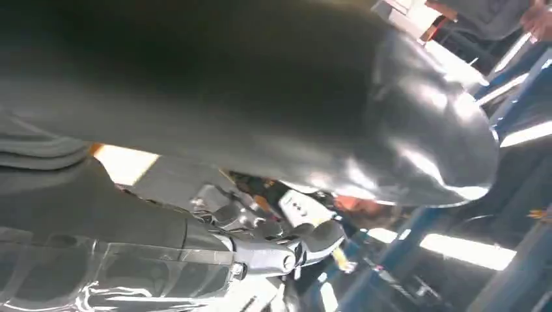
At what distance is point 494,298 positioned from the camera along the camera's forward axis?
1907mm

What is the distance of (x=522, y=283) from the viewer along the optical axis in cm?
190.1

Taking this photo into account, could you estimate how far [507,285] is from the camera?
1907 millimetres
